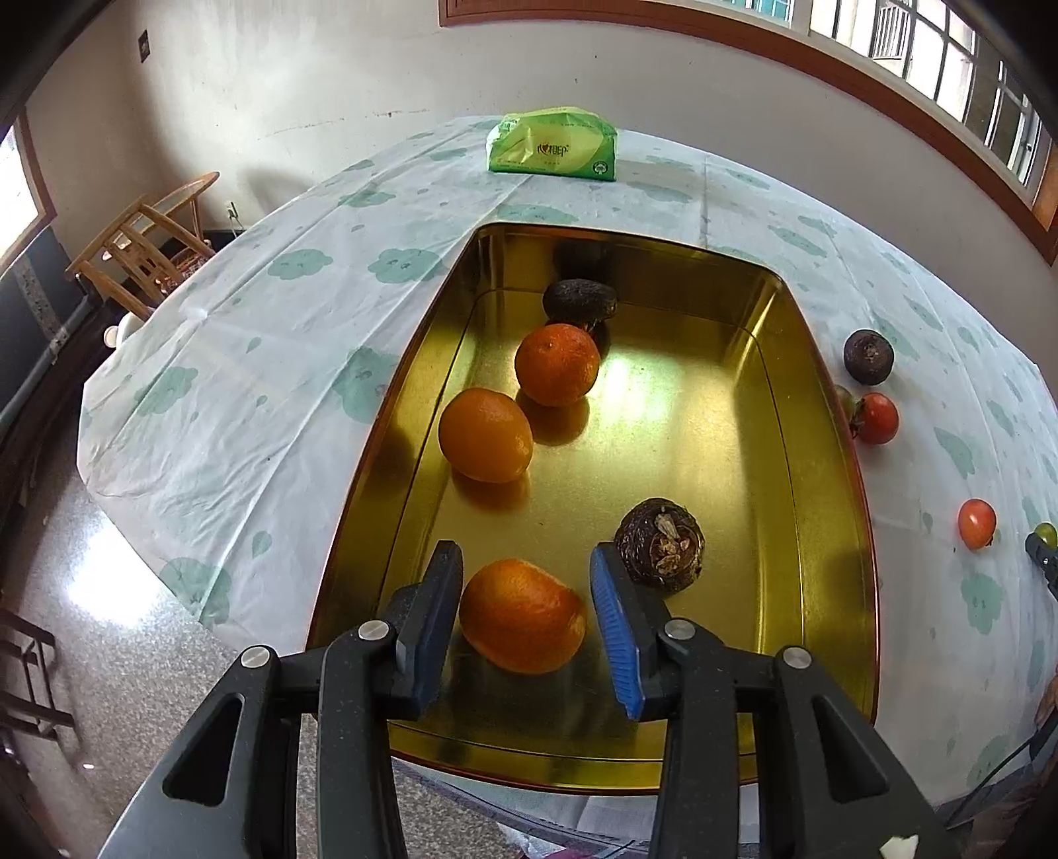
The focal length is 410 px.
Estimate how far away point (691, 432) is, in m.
0.186
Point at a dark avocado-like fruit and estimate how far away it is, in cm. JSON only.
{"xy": [580, 301], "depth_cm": 19.7}
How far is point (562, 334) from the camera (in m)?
0.174
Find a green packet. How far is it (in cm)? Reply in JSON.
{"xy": [553, 152], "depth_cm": 33.5}
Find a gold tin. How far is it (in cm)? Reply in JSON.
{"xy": [834, 463], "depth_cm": 13.2}
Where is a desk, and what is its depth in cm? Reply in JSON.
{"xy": [265, 318], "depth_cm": 23.7}
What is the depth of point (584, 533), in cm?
15.9
